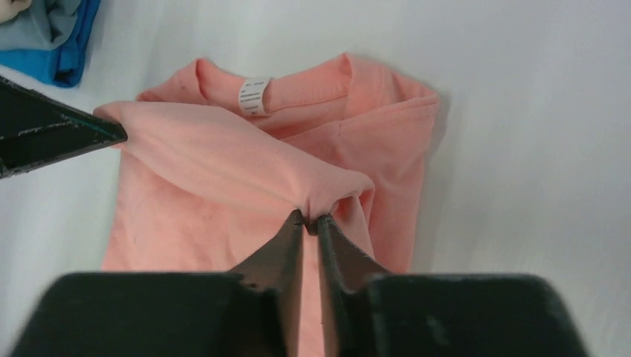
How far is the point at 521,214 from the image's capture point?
0.596 feet

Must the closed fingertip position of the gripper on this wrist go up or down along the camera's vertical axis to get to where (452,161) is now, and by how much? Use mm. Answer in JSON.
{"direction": "up", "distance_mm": 29}

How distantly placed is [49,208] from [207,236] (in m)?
0.312

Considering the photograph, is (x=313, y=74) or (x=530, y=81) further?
(x=313, y=74)

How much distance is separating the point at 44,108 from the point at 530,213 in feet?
1.073

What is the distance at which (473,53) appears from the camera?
19.6cm

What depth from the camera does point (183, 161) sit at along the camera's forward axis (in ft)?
0.671

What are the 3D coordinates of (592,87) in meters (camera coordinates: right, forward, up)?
(0.149, 0.170, 0.050)

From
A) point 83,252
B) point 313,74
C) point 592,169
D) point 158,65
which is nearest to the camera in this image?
point 592,169

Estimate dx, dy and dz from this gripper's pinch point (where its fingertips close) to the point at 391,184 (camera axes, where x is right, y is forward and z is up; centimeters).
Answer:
(4.9, 4.7, 1.4)

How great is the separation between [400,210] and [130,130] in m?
0.213

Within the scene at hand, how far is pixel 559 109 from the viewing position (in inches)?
6.93

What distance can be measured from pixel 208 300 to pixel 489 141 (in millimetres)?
199

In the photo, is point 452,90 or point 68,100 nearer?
point 452,90

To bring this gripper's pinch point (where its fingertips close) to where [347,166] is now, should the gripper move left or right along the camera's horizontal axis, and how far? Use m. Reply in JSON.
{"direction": "right", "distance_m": 0.023}

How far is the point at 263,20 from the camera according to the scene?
26.8 centimetres

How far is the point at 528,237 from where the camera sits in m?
0.180

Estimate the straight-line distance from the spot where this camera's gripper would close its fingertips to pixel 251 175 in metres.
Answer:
0.038

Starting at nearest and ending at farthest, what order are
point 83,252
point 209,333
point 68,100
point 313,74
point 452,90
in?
point 209,333, point 452,90, point 313,74, point 83,252, point 68,100

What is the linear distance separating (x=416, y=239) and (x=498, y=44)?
129 mm

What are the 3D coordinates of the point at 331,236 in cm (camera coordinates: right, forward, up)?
(0.6, 10.6, -1.9)

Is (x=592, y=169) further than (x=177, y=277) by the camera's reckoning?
Yes

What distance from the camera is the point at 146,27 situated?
0.335 metres

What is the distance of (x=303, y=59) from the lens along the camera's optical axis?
0.250 metres

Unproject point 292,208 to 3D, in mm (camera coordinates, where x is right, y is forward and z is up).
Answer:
(-10, 152, -14)

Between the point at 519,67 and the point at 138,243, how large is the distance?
0.981 ft

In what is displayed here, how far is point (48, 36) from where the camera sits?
34.1 cm
